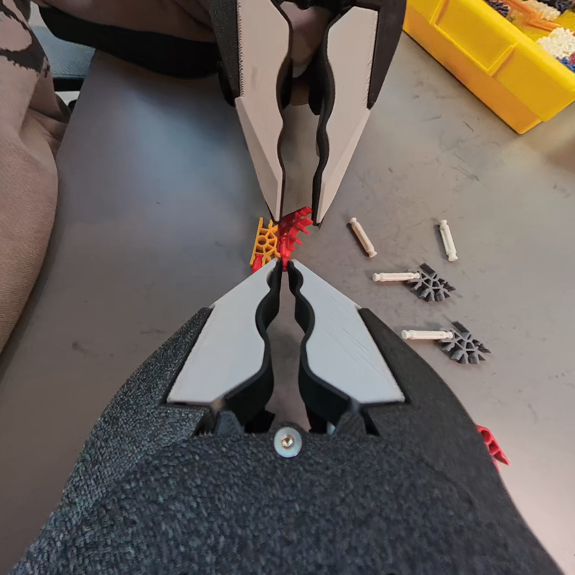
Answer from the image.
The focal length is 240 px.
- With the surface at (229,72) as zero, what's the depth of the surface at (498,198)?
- 9.2 centimeters.
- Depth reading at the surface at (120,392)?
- 6.7 centimeters.
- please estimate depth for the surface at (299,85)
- 16.7 centimeters.
